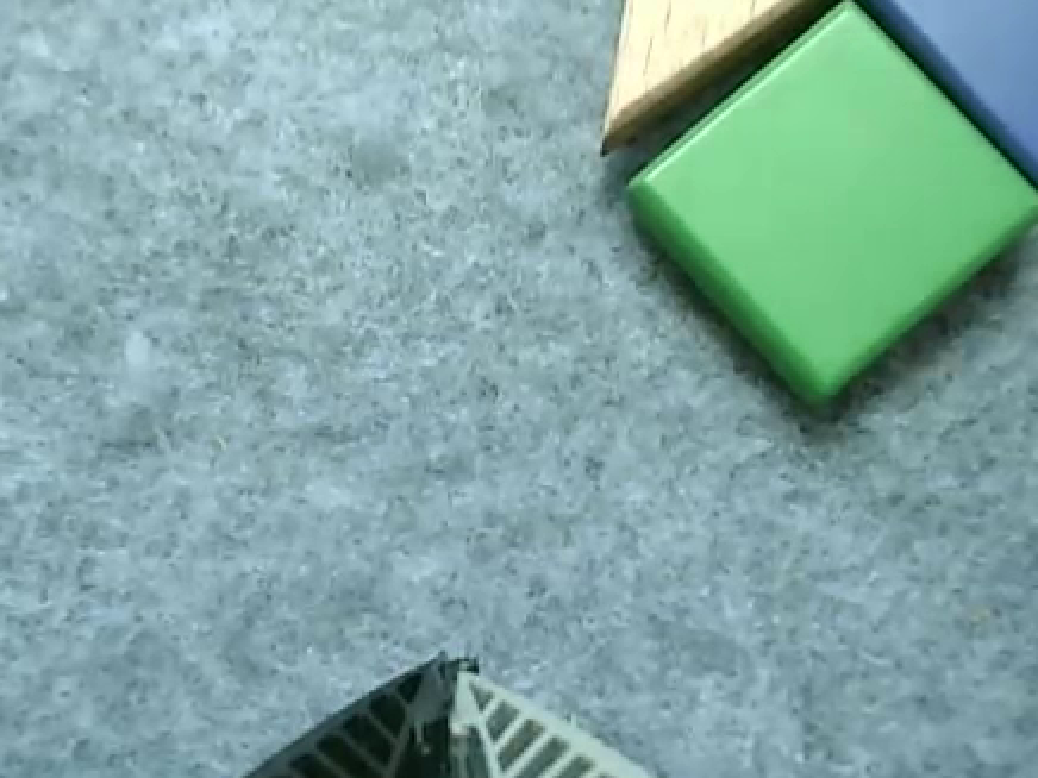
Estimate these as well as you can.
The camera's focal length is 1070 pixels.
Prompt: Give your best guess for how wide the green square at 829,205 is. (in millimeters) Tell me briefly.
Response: For the green square at 829,205, the width is 36 millimeters.

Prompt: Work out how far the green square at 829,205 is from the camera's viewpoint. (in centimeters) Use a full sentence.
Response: Relative to the camera, the green square at 829,205 sits at a depth of 12.7 centimeters.

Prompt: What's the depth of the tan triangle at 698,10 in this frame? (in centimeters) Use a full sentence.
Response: The tan triangle at 698,10 is at a depth of 12.9 centimeters.

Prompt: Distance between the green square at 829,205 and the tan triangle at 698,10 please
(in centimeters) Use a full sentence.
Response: The Euclidean distance from the green square at 829,205 to the tan triangle at 698,10 measures 2.8 centimeters.

